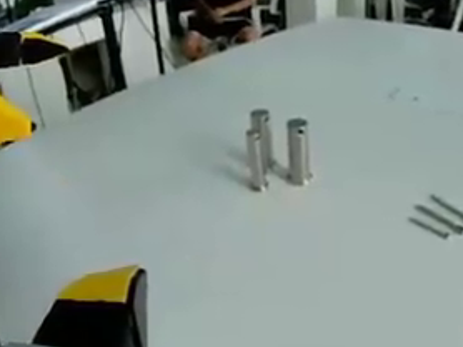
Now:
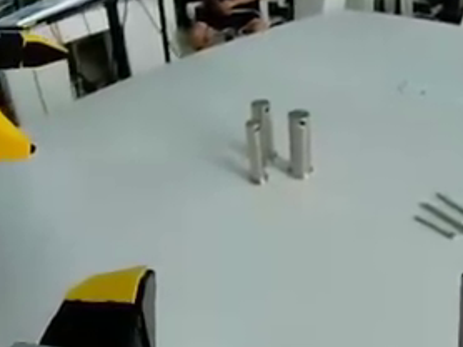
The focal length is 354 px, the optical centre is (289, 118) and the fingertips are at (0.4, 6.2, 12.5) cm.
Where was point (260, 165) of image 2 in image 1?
[261, 173]
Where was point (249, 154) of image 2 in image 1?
[249, 163]
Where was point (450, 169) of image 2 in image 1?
[444, 172]
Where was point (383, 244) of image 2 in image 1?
[381, 245]
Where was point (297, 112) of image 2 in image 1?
[295, 121]
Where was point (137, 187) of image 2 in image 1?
[138, 196]
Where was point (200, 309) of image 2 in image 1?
[204, 311]
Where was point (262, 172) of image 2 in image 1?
[262, 180]
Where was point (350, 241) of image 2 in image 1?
[349, 243]
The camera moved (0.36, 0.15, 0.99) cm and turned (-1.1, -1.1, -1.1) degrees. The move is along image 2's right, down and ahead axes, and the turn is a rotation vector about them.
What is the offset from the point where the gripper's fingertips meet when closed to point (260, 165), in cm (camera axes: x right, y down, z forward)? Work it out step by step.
Match in image 1: (261, 173)
Lens distortion: small
With the camera's turn undone = (261, 173) rotated by (1.1, 1.1, 1.1) degrees = (267, 166)
Shift in x = 267 - 260 = 7 px, too small to triangulate
Estimated depth ≈ 33.1 cm
Right of the camera = (x - centre x) · depth / focal length = (260 - 289) · 33.1 / 354 = -2.7 cm
Down from the camera = (y - centre y) · depth / focal length = (165 - 118) · 33.1 / 354 = 4.4 cm
From the fingertips = (right, down, depth) - fingertips = (-2.7, 4.4, 33.1) - (0.4, 6.2, 12.5) = (-3.1, -1.8, 20.6) cm
Is that point where the fingertips would close? no
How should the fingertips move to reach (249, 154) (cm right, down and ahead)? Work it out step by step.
Match in image 1: (249, 163)
Lens distortion: small
With the camera's turn undone = (249, 163) rotated by (1.1, 1.1, 1.1) degrees = (255, 155)
Shift in x = 255 - 249 = 6 px, too small to triangulate
Estimated depth ≈ 32.8 cm
Right of the camera = (x - centre x) · depth / focal length = (249 - 289) · 32.8 / 354 = -3.7 cm
Down from the camera = (y - centre y) · depth / focal length = (154 - 118) · 32.8 / 354 = 3.3 cm
From the fingertips = (right, down, depth) - fingertips = (-3.7, 3.3, 32.8) - (0.4, 6.2, 12.5) = (-4.1, -2.9, 20.3) cm
Is that point where the fingertips would close? no
